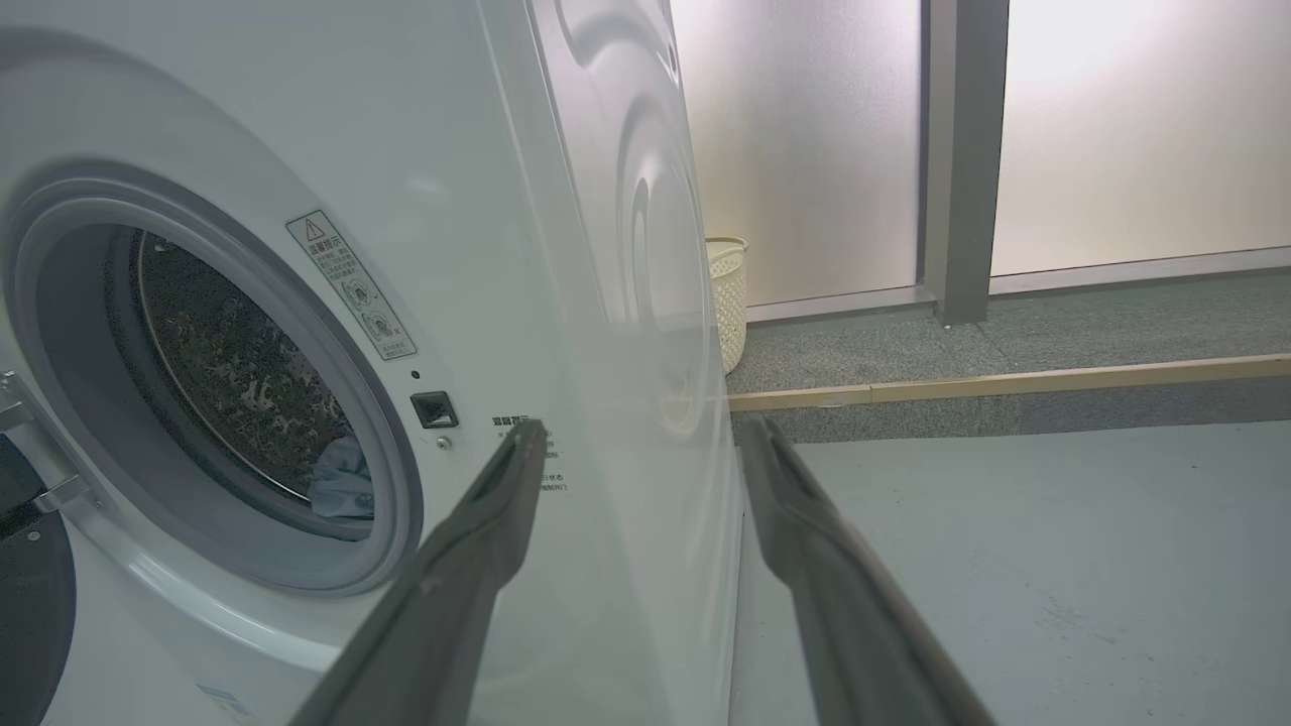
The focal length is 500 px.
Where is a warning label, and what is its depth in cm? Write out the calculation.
Pixel: (311, 228)
Endpoints: (302, 217), (404, 355)
Size in pixels = √((404 - 302)² + (355 - 217)²) = 172 px
Physical size ≈ 8.5 cm
Depth = focal length × physical size / size in pixels = 500 × 8.5 / 172 = 24.7 cm
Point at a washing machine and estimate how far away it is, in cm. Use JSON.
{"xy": [351, 238], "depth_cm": 24.6}
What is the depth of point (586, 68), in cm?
26.0
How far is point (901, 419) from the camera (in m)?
0.919
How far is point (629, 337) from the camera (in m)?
0.312
